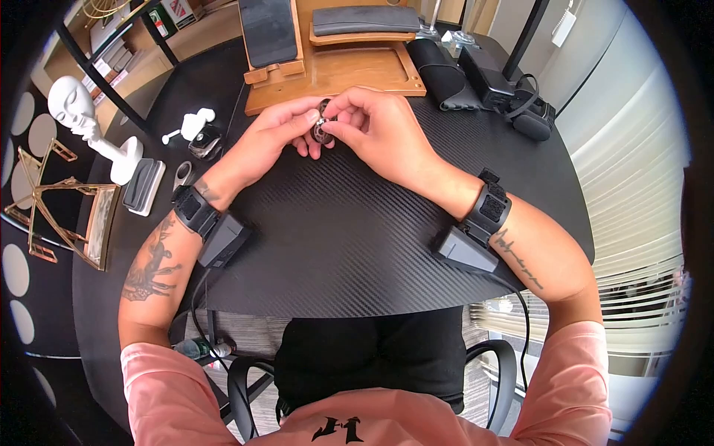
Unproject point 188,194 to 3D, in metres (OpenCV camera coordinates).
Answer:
(-0.177, -0.027, 0.204)

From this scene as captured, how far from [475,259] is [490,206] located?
5.5cm

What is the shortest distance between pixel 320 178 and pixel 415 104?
188 millimetres

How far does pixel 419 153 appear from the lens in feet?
0.65

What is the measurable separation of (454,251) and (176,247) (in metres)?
0.29

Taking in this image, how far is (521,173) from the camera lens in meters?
0.29

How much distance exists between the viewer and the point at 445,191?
201 millimetres

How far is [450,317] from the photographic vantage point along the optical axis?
0.42 m

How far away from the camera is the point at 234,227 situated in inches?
8.44

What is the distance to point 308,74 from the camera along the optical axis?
0.31 meters

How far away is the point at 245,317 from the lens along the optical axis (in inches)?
35.52

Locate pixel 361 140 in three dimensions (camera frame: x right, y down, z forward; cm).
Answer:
(1.1, -7.4, 20.9)

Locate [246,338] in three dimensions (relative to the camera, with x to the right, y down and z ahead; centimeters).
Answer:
(-48.6, 56.2, 88.7)

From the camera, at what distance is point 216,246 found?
21.3 centimetres

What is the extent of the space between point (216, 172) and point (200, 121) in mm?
175

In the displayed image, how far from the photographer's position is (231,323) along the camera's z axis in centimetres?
91.0
